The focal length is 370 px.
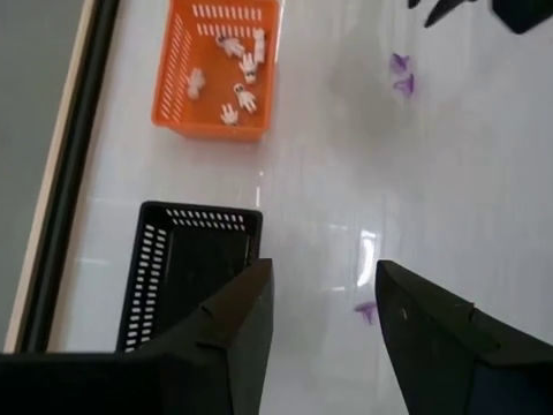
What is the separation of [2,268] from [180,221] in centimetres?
117.7

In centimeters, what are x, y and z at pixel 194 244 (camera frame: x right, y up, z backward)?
(-8.4, -3.9, -38.6)

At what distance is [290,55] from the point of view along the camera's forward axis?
17.27 inches

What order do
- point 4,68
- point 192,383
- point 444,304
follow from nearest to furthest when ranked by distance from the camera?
point 192,383 → point 444,304 → point 4,68

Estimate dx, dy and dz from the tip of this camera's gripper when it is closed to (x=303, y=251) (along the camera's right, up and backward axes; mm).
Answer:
(14, -26, -279)

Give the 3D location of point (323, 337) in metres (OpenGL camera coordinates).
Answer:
(0.047, -0.129, -0.369)

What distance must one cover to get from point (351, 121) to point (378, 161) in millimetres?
55

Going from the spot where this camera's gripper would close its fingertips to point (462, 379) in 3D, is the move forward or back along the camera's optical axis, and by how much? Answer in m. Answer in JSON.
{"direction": "back", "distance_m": 0.048}

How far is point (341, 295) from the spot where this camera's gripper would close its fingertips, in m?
0.28

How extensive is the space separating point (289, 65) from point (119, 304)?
1.054 feet

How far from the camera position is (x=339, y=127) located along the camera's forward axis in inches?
16.41

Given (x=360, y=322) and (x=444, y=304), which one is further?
(x=360, y=322)

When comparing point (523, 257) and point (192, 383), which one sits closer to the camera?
point (192, 383)

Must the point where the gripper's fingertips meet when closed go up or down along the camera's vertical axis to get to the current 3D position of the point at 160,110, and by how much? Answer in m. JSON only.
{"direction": "up", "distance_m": 0.116}

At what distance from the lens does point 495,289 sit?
1.225ft

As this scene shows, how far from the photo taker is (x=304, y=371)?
36.2 centimetres

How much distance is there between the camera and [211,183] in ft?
1.33

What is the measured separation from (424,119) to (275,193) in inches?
7.43

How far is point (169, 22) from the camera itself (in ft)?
1.27

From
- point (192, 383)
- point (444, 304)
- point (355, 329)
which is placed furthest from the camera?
point (355, 329)

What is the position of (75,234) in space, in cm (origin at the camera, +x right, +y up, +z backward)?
(-21.0, -2.9, -39.8)

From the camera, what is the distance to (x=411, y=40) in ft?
1.44

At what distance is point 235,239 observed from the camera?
386 mm

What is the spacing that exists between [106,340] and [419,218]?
344 mm

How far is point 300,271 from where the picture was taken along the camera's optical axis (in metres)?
0.38

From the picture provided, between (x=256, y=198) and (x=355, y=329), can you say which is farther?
(x=256, y=198)

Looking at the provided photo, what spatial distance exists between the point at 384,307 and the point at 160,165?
1.179 ft
